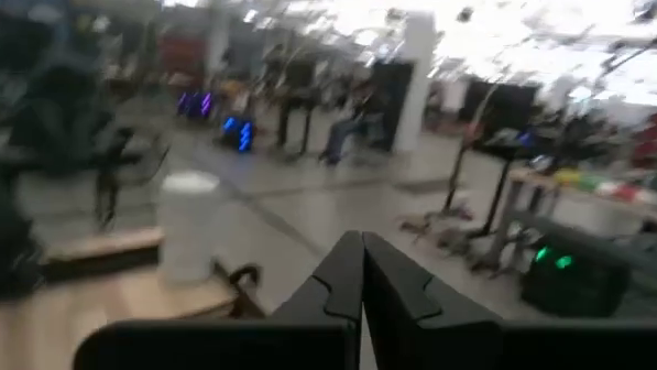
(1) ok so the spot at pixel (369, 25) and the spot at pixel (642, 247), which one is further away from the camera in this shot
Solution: spot at pixel (369, 25)
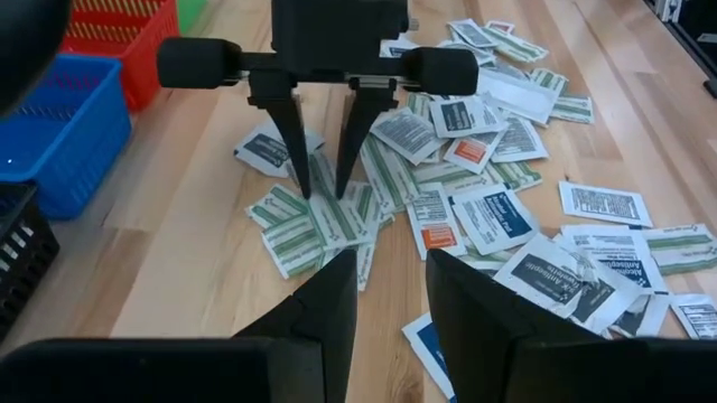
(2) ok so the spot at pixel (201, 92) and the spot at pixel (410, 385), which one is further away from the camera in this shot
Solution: spot at pixel (201, 92)
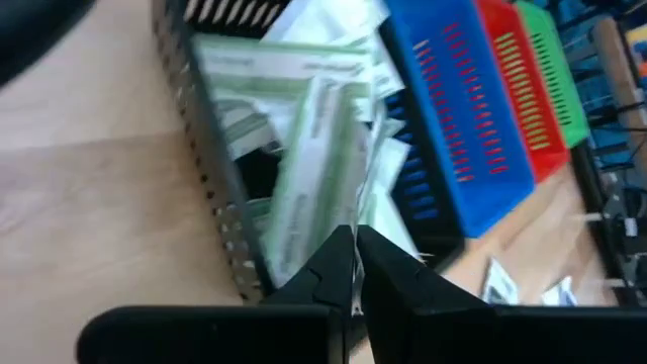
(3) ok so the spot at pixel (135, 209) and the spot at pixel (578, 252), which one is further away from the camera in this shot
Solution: spot at pixel (578, 252)
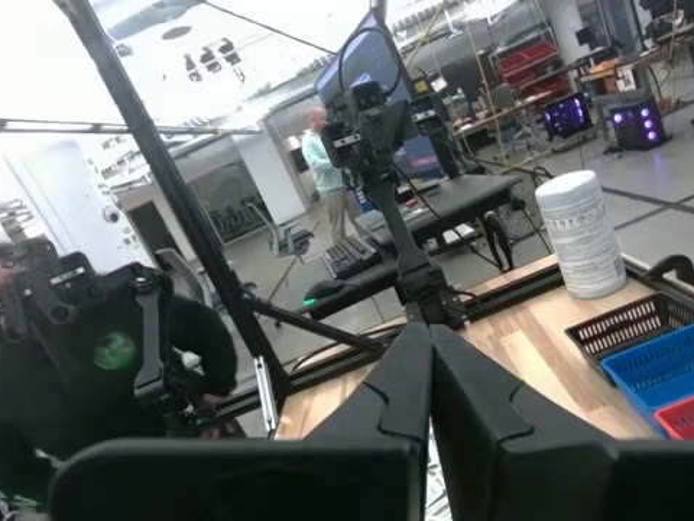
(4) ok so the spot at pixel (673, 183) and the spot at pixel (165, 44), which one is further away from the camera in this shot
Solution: spot at pixel (165, 44)
